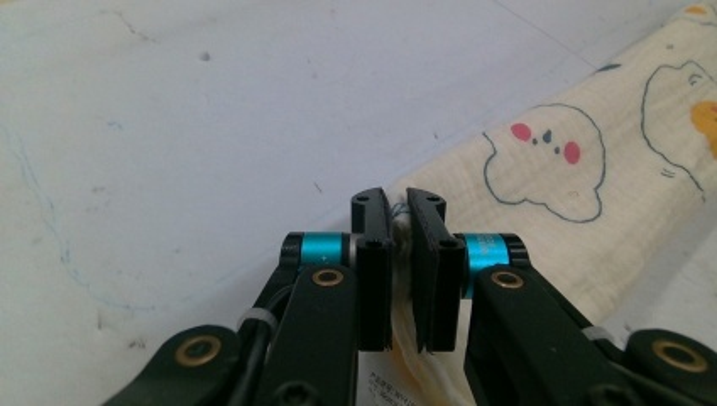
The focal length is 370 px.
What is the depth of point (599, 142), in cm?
17.4
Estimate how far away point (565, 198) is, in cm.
16.3
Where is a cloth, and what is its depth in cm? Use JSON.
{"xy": [589, 176], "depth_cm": 16.8}
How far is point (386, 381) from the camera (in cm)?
9.7
